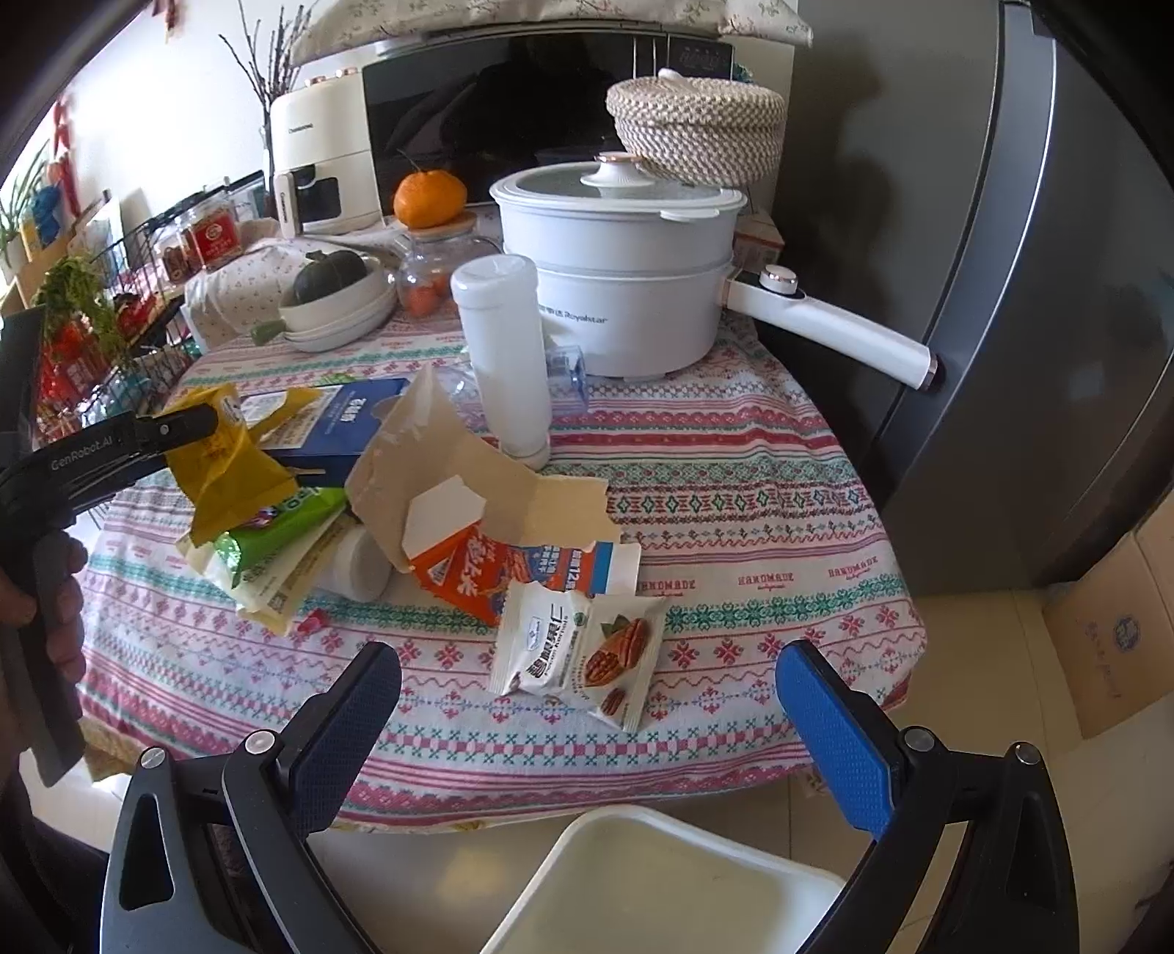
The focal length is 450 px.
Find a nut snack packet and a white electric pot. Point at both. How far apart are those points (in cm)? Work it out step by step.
Nut snack packet: pixel (580, 654), depth ≈ 21.8 cm
White electric pot: pixel (624, 294), depth ≈ 31.9 cm
Offset in the image plane ≈ 24.1 cm
Depth offset = 31.9 − 21.8 = 10.1 cm
Total distance = √(offset in the image plane² + depth offset²) = √(24.1² + 10.1²) = 26.1 cm
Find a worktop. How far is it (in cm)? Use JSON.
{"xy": [734, 470], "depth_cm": 33.8}
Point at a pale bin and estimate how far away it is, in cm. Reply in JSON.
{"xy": [661, 881], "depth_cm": 26.8}
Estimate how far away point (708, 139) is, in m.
0.259
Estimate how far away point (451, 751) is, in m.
0.214
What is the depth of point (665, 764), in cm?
21.1
